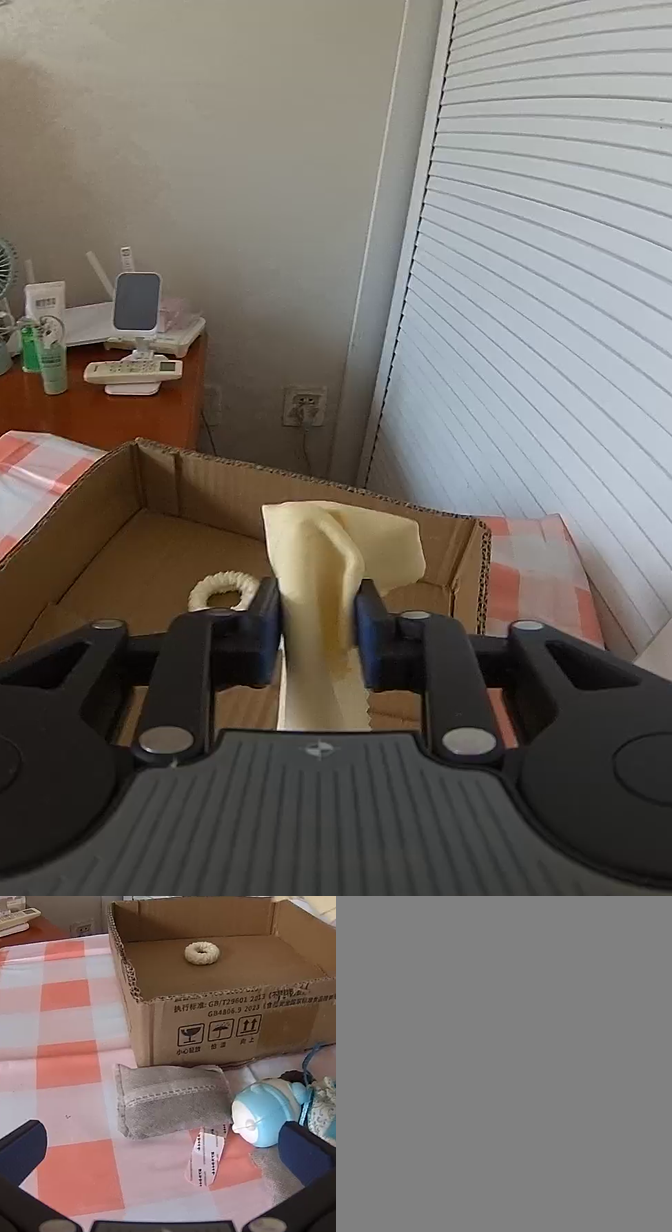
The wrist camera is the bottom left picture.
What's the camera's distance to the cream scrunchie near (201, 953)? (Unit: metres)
0.409 m
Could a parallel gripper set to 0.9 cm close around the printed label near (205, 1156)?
No
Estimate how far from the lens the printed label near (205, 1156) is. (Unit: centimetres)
23.5 cm
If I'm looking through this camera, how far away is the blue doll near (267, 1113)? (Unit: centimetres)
21.7 cm
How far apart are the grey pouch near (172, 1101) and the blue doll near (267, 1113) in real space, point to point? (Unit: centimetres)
6.8 cm
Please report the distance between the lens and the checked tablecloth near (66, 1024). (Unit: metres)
0.343 m
